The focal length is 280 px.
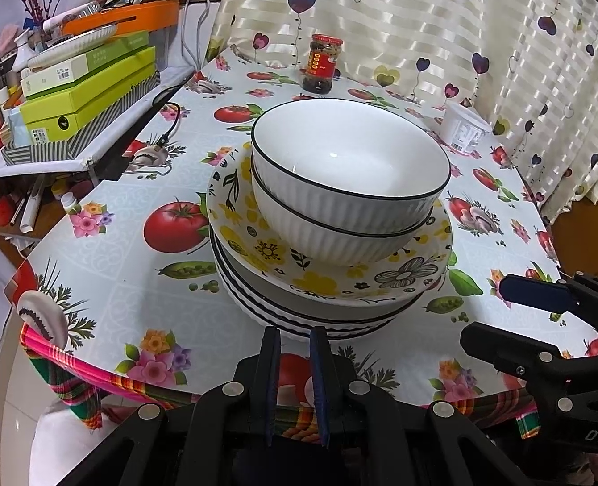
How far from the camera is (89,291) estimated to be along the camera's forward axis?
0.184 metres

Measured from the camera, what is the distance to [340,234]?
0.131 m

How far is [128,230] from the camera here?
237mm

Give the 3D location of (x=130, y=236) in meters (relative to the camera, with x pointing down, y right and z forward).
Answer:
(-0.009, -0.165, 0.233)

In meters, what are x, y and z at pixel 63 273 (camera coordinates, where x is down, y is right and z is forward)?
(0.022, -0.210, 0.176)

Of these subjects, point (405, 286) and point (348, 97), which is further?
point (348, 97)

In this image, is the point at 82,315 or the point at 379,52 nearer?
the point at 82,315

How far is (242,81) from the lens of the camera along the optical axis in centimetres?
53.1

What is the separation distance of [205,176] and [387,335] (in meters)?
0.257

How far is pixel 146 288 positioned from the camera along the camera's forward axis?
0.204m

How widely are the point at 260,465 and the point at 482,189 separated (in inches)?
22.34

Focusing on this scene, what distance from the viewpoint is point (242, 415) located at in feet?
0.222

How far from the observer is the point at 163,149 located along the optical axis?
327mm

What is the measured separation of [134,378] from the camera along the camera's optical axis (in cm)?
15.4

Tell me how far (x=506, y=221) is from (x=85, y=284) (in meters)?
0.591

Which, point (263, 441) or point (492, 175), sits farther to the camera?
point (492, 175)

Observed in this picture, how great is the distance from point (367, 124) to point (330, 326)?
0.473 feet

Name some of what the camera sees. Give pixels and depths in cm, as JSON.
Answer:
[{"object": "red-lidded jar", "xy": [323, 62], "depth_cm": 48.1}, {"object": "white tub", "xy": [466, 127], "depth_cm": 45.0}, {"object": "yellow flowered plate", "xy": [321, 274], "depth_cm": 18.9}, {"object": "table", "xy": [125, 288], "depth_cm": 19.9}]
